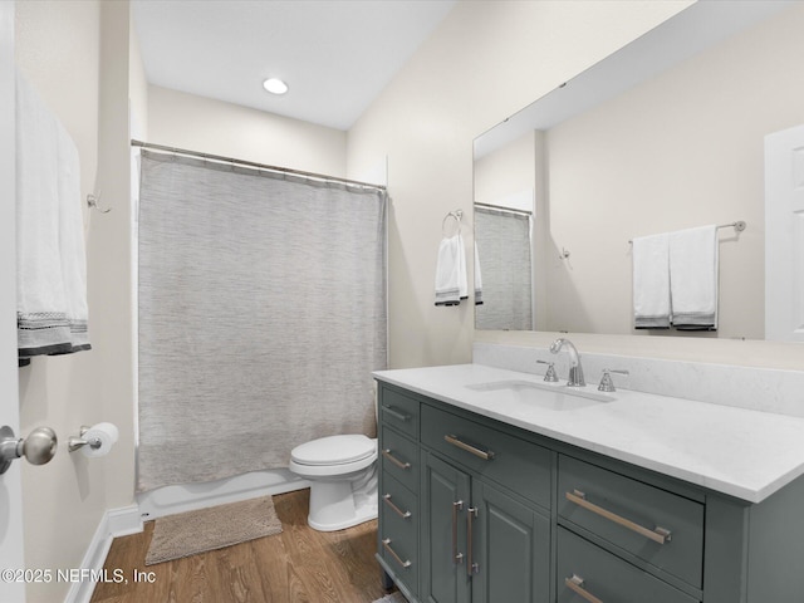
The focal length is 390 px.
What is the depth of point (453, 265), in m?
2.010
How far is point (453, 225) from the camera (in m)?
2.068
